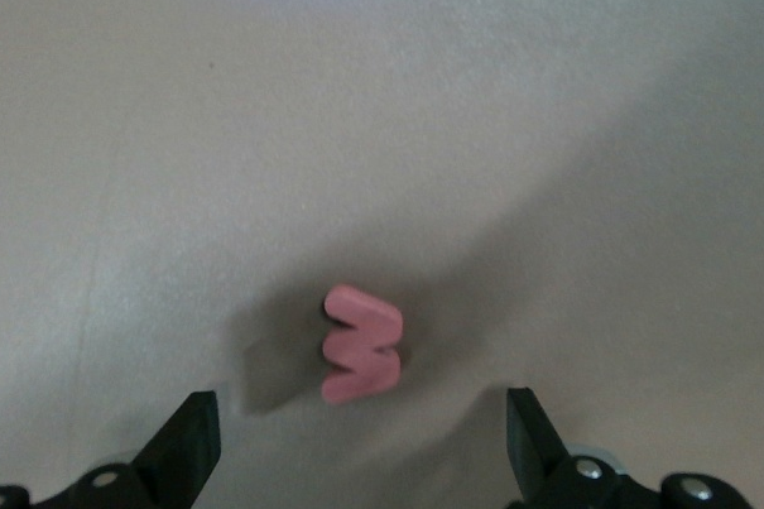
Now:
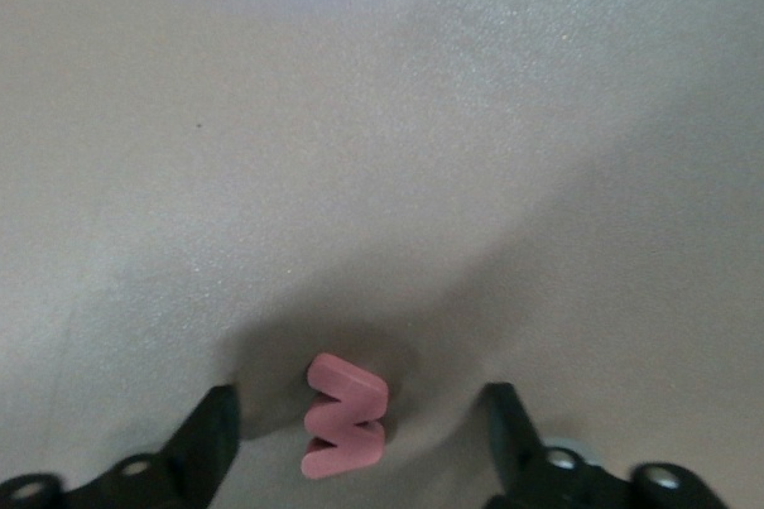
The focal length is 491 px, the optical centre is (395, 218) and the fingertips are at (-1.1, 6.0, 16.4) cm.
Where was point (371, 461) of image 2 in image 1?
[389, 385]
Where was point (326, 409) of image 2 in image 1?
[343, 336]
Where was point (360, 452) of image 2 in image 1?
[377, 377]
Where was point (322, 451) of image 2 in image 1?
[341, 377]
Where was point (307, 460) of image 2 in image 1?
[327, 386]
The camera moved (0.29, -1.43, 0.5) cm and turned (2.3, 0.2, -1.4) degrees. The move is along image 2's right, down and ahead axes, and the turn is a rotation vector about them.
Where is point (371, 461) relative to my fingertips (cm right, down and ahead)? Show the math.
Same point in image 1: (389, 385)
Lens distortion: small
Without the rotation = (389, 385) rotated by (-2.3, -0.2, 1.4) degrees = (383, 407)
Disparity in y = 407 - 461 = -54 px
Pixels from centre = 407 - 218 = 189 px
Depth = (focal length * move down - pixels from centre * move ahead) / disparity = (491 * (-1.43) - 189 * 0.5) / (-54) = (-702.13 - 94.5) / (-54) = -796.63 / (-54) = 14.8 cm
Right of the camera = (x - centre x) * depth / focal length = (371 - 395) * 14.8 / 491 = -0.7 cm
Down from the camera = (y - centre y) * depth / focal length = (461 - 218) * 14.8 / 491 = 7.3 cm
Offset = (right, down, depth) - fingertips = (-0.7, 7.3, 14.8) - (-1.1, 6.0, 16.4) = (0.4, 1.3, -1.6) cm
Is that point where the fingertips would close? maybe
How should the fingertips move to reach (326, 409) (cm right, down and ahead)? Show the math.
Same point in image 1: (343, 336)
Lens distortion: small
Without the rotation = (343, 336) rotated by (-2.3, -0.2, 1.4) degrees = (338, 356)
Disparity in y = 356 - 409 = -53 px
Pixels from centre = 356 - 218 = 138 px
Depth = (focal length * move down - pixels from centre * move ahead) / disparity = (491 * (-1.43) - 138 * 0.5) / (-53) = (-702.13 - 69) / (-53) = -771.13 / (-53) = 14.5 cm
Right of the camera = (x - centre x) * depth / focal length = (326 - 395) * 14.5 / 491 = -2.0 cm
Down from the camera = (y - centre y) * depth / focal length = (409 - 218) * 14.5 / 491 = 5.6 cm
Offset = (right, down, depth) - fingertips = (-2.0, 5.6, 14.5) - (-1.1, 6.0, 16.4) = (-0.9, -0.4, -1.9) cm
Is that point where the fingertips would close? yes
